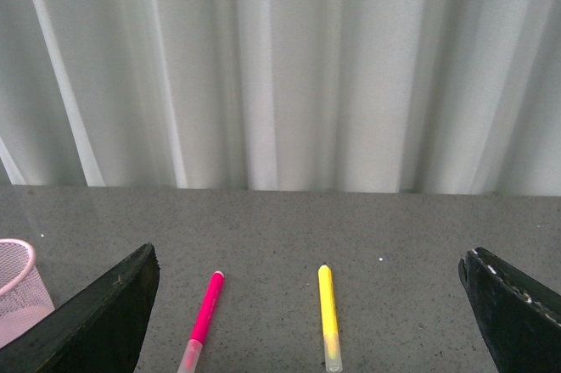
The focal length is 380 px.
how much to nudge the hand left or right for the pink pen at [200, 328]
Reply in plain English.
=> About 86 mm to the left.
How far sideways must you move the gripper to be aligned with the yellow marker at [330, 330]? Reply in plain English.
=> Roughly 44 mm to the right for the yellow marker at [330, 330].
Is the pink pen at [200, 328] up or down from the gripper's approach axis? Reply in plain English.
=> For pointing at the pink pen at [200, 328], the required vertical shift in the tool frame is down.
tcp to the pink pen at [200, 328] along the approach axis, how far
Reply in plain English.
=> I'd say 175 mm.
